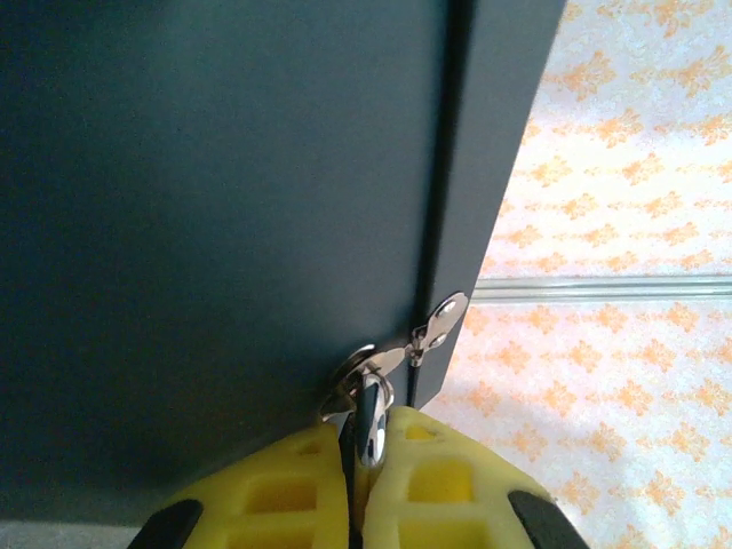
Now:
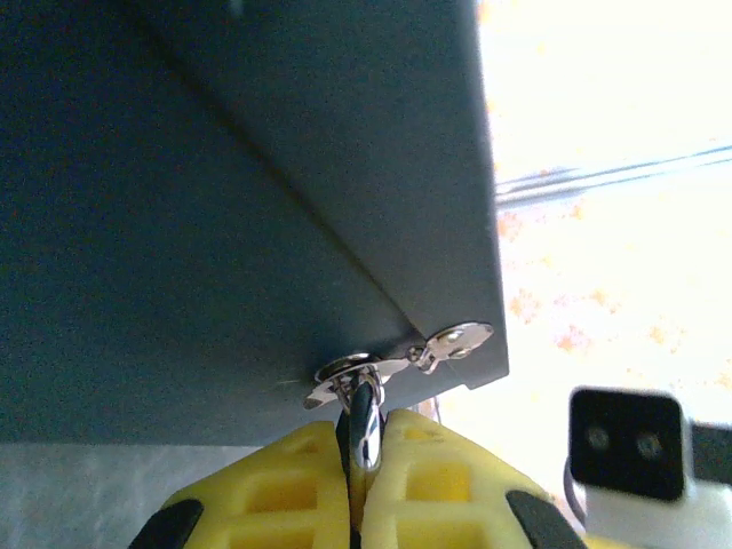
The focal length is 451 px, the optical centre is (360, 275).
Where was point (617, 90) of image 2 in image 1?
[507, 221]
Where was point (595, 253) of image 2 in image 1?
[476, 358]
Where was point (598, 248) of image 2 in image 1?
[480, 354]
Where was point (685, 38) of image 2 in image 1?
[559, 193]
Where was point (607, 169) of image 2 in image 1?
[495, 285]
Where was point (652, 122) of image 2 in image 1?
[533, 253]
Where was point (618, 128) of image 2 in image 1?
[506, 252]
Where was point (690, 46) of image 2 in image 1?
[563, 200]
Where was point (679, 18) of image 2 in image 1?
[556, 178]
